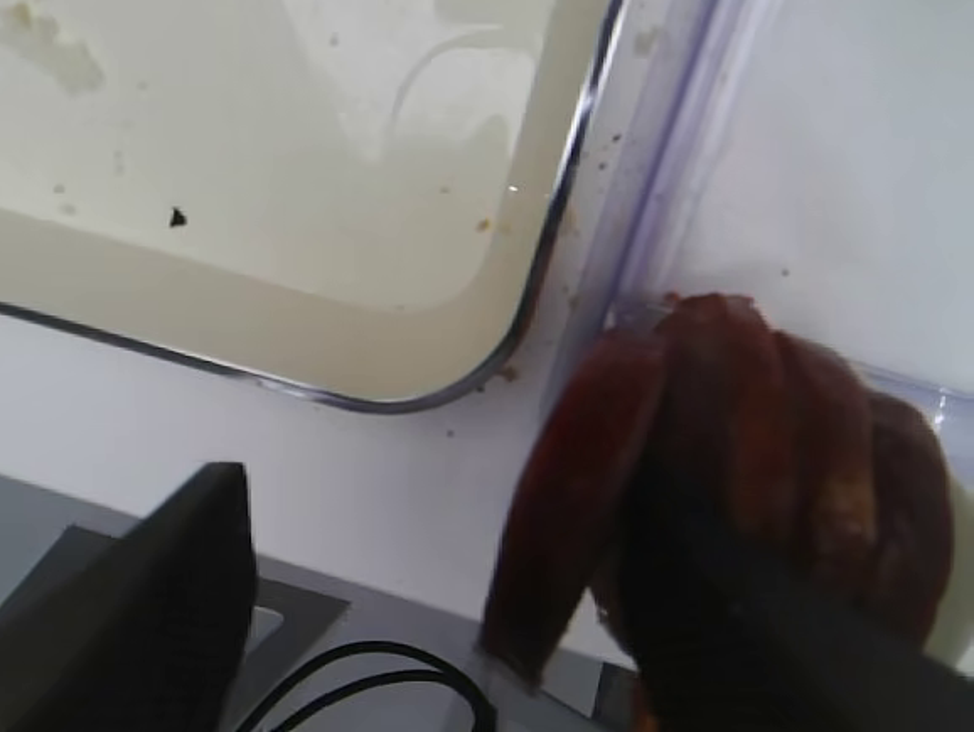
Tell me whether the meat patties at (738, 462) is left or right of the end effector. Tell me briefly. With the gripper as reference, the meat patties at (738, 462) sits to the right.
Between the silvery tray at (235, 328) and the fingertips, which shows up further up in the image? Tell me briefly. In the image, the silvery tray at (235, 328) appears further up.
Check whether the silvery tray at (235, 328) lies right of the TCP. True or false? False
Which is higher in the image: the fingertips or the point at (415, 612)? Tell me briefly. The fingertips are higher in the image.
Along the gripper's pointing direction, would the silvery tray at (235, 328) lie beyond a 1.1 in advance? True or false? True
